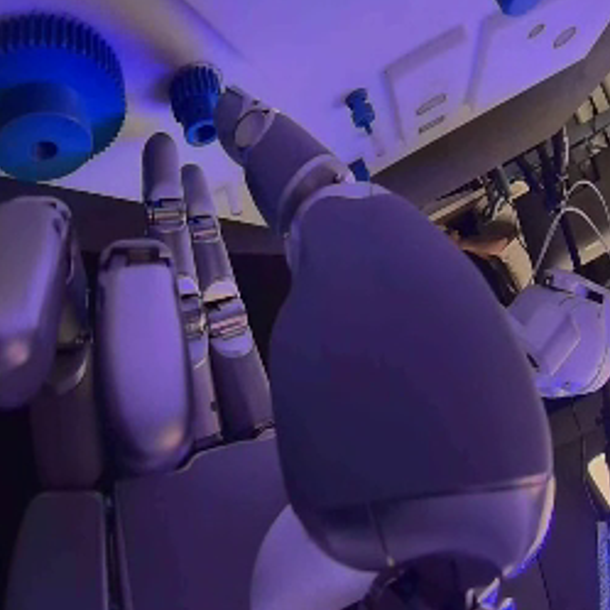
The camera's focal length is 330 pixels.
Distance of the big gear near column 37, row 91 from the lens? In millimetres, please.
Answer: 68 millimetres.
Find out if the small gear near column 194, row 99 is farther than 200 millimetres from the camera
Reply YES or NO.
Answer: NO.
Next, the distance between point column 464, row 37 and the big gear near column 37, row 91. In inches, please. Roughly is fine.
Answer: It's about 8 inches.
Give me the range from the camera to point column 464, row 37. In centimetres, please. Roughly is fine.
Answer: 15 centimetres, roughly.
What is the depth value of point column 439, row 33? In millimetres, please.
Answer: Close to 139 millimetres.
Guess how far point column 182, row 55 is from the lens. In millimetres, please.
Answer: 101 millimetres or so.
